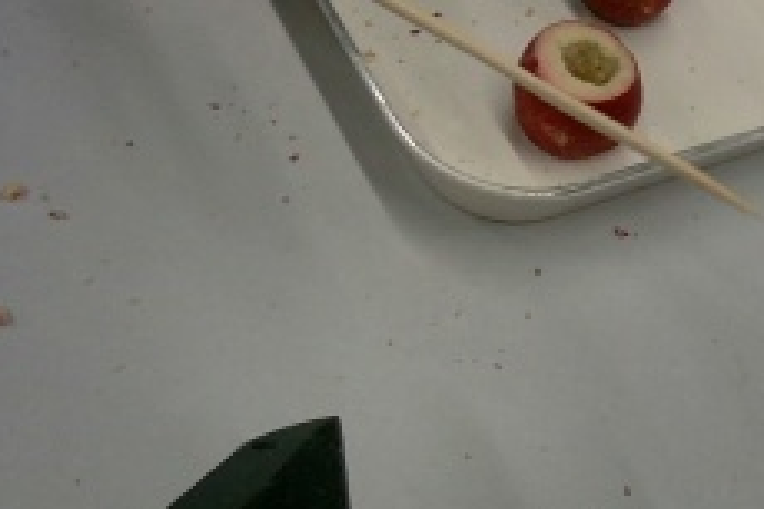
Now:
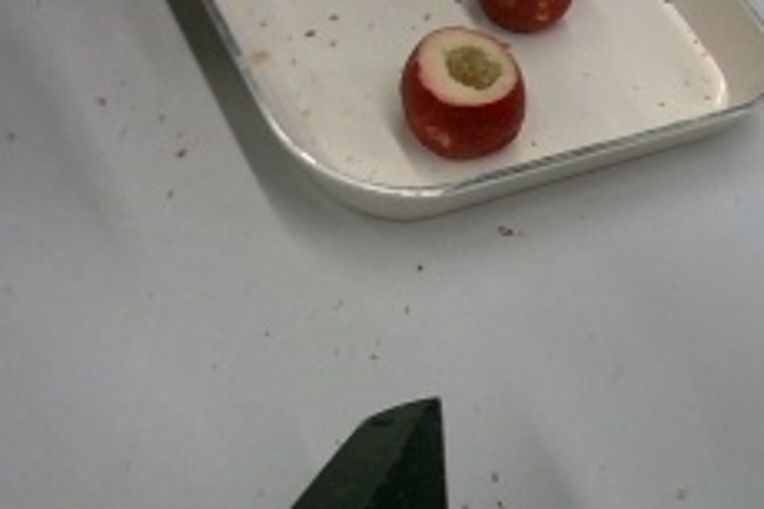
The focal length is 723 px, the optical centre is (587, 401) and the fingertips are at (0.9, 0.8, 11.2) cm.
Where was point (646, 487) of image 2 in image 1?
out of view
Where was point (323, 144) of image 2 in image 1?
[436, 145]
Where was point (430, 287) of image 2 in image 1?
[550, 293]
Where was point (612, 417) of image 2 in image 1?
[741, 426]
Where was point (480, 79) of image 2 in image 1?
[595, 74]
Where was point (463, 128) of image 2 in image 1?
[580, 125]
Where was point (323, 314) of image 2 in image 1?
[444, 322]
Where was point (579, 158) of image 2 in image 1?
[701, 155]
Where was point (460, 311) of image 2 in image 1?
[580, 316]
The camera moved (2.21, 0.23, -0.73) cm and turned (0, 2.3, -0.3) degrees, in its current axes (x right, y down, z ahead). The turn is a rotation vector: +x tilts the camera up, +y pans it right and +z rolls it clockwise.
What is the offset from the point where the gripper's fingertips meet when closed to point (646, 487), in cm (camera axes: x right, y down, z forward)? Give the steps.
Same point in image 1: out of view, so can't triangulate
Estimated depth ≈ 16.7 cm
Right of the camera = (x - centre x) × depth / focal length = (646 - 587) × 16.7 / 723 = 1.4 cm
Down from the camera = (y - centre y) × depth / focal length = (487 - 401) × 16.7 / 723 = 2.0 cm
Offset = (right, down, depth) - fingertips = (1.4, 2.0, 16.7) - (0.9, 0.8, 11.2) = (0.5, 1.2, 5.5) cm
Is that point where the fingertips would close? no
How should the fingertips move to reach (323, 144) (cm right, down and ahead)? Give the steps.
Same point in image 1: (436, 145)
Lens distortion: small
Corrected for the turn = (436, 145) rotated by (0, -2.3, 0.3) degrees = (407, 142)
Shift in x = 407 - 323 = 84 px
Pixels from centre = 407 - 587 = -180 px
Depth = (focal length × move right - pixels from centre × move ahead) / shift = (723 × 2.21 - (-180) × (-0.73)) / 84 = (1597.83 - 131.4) / 84 = 1466.43 / 84 = 17.5 cm
Right of the camera = (x - centre x) × depth / focal length = (323 - 587) × 17.5 / 723 = -6.4 cm
Down from the camera = (y - centre y) × depth / focal length = (144 - 401) × 17.5 / 723 = -6.2 cm
Offset = (right, down, depth) - fingertips = (-6.4, -6.2, 17.5) - (0.9, 0.8, 11.2) = (-7.3, -7.0, 6.3) cm
Is that point where the fingertips would close? no
